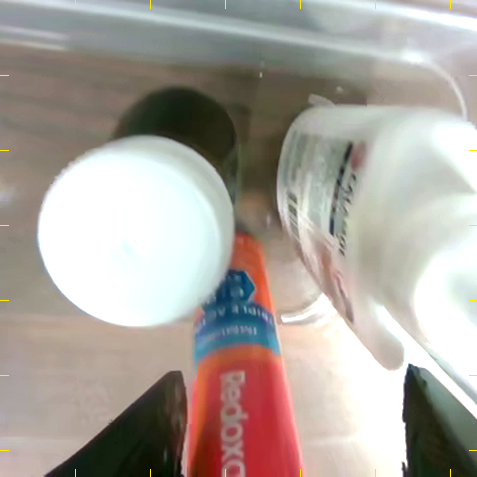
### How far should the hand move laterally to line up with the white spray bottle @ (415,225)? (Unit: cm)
The left/right displacement of the white spray bottle @ (415,225) relative to the tool tip is 2.5 cm right.

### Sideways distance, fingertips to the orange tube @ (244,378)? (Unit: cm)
Lining my fingers up with the orange tube @ (244,378) takes a sideways move of 0.7 cm left.

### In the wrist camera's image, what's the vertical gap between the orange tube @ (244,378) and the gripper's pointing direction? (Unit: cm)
Measured in the wrist cam image, the orange tube @ (244,378)'s vertical distance from the end effector's aim line is 0.3 cm up.

